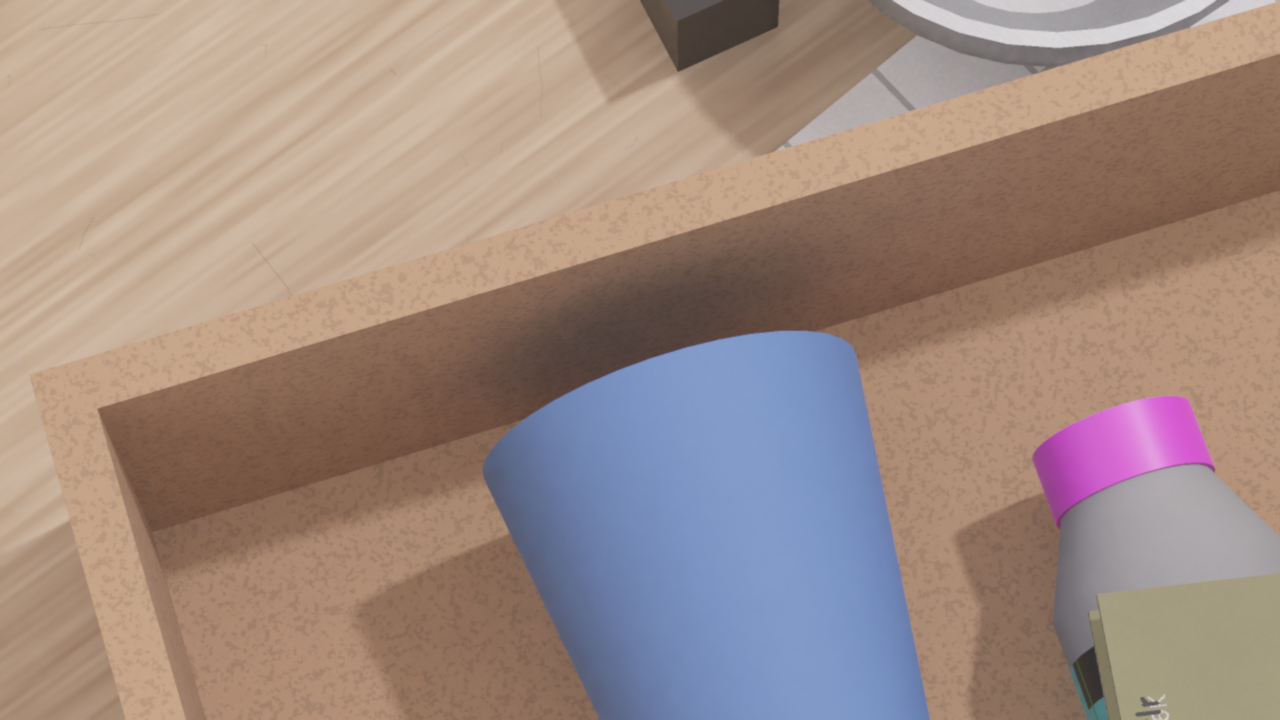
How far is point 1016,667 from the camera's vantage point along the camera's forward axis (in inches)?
28.48

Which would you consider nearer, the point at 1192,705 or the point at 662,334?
the point at 1192,705

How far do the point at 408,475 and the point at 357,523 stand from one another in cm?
1.3

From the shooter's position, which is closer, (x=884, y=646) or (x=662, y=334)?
(x=884, y=646)

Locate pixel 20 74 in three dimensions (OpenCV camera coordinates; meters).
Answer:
(-0.120, -0.055, 0.770)

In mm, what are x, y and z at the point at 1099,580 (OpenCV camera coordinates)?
(80, 38, 690)

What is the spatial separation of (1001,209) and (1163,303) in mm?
49

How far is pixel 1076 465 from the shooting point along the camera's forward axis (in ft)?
2.302

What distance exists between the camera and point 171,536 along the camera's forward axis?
734 mm

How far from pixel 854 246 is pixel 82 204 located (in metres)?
0.154

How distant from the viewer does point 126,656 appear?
2.139ft

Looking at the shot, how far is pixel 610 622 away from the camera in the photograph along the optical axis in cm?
67.2

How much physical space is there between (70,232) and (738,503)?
163mm

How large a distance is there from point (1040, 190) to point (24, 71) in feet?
0.659

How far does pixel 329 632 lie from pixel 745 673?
0.100m

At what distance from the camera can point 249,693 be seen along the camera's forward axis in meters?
0.724

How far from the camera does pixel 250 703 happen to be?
2.372ft

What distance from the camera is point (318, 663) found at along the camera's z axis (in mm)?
725

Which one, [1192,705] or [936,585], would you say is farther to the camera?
[936,585]

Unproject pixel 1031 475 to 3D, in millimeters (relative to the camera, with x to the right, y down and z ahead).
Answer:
(72, 21, 735)

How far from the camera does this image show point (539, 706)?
72.2cm
